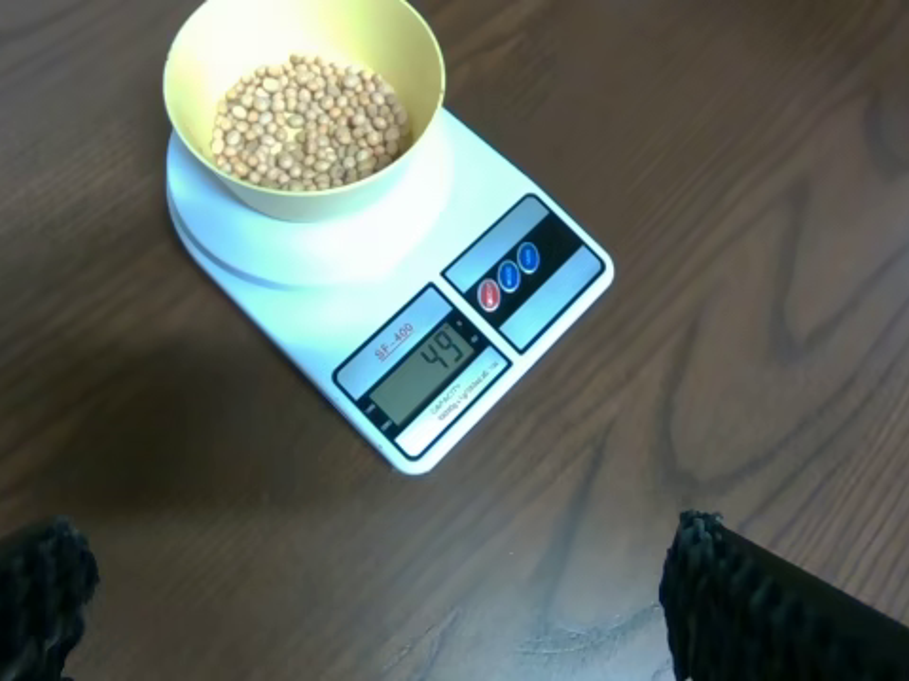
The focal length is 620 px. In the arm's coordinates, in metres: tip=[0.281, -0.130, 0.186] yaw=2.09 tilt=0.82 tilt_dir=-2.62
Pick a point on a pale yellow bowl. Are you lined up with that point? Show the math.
Pale yellow bowl: at (241, 34)
Spot straight below the gripper: (377, 570)
Offset right in the image ≈ -0.068 m
Offset up in the image ≈ 0.234 m
Image right, in the arm's axes = (cos(yaw), sin(yaw)) = (cos(2.09), sin(2.09)) = (-0.496, 0.868)
Image up, in the arm's axes = (-sin(yaw), cos(yaw)) = (-0.868, -0.496)
Move = offset right * image right + offset up * image up = -0.068 * (-0.496, 0.868) + 0.234 * (-0.868, -0.496) = (-0.169, -0.175) m
Target = tip + move = (0.281, -0.130) + (-0.169, -0.175) = (0.112, -0.305) m
Distance to move = sqrt((-0.169)^2 + (-0.175)^2) = 0.243 m
Lined up (within 0.02 m)? 0.243 >= 0.02, so no
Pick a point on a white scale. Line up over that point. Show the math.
White scale: at (413, 296)
Spot straight below the gripper: (377, 570)
Offset right in the image ≈ 0.016 m
Offset up in the image ≈ 0.122 m
Image right, in the arm's axes = (cos(yaw), sin(yaw)) = (cos(2.09), sin(2.09)) = (-0.496, 0.868)
Image up, in the arm's axes = (-sin(yaw), cos(yaw)) = (-0.868, -0.496)
Move = offset right * image right + offset up * image up = 0.016 * (-0.496, 0.868) + 0.122 * (-0.868, -0.496) = (-0.114, -0.047) m
Target = tip + move = (0.281, -0.130) + (-0.114, -0.047) = (0.167, -0.177) m
Distance to move = sqrt((-0.114)^2 + (-0.047)^2) = 0.123 m
Lined up to begin with (within 0.02 m)? 0.123 >= 0.02, so no
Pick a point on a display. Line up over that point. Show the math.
Display: at (444, 352)
Spot straight below the gripper: (377, 570)
Offset right in the image ≈ 0.030 m
Offset up in the image ≈ 0.096 m
Image right, in the arm's axes = (cos(yaw), sin(yaw)) = (cos(2.09), sin(2.09)) = (-0.496, 0.868)
Image up, in the arm's axes = (-sin(yaw), cos(yaw)) = (-0.868, -0.496)
Move = offset right * image right + offset up * image up = 0.030 * (-0.496, 0.868) + 0.096 * (-0.868, -0.496) = (-0.098, -0.022) m
Target = tip + move = (0.281, -0.130) + (-0.098, -0.022) = (0.183, -0.152) m
Distance to move = sqrt((-0.098)^2 + (-0.022)^2) = 0.100 m
Lined up to begin with (within 0.02 m)? 0.100 >= 0.02, so no
